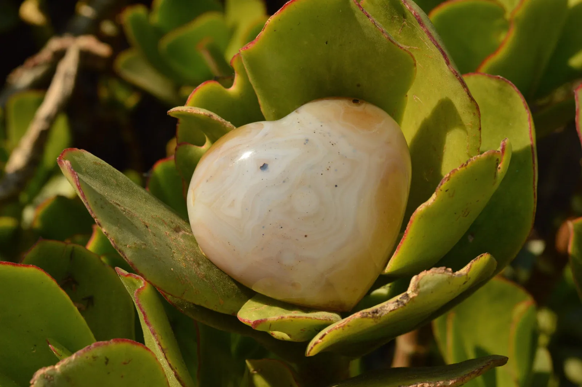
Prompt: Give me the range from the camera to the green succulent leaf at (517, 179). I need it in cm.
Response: 23.5 centimeters

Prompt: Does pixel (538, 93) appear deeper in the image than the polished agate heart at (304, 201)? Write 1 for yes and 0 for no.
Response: 1

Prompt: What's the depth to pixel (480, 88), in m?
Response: 0.243 meters

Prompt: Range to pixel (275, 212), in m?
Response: 0.210 meters

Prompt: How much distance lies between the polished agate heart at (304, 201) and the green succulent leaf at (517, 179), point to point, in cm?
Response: 6.2 centimeters

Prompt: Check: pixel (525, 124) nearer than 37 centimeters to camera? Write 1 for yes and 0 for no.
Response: 1

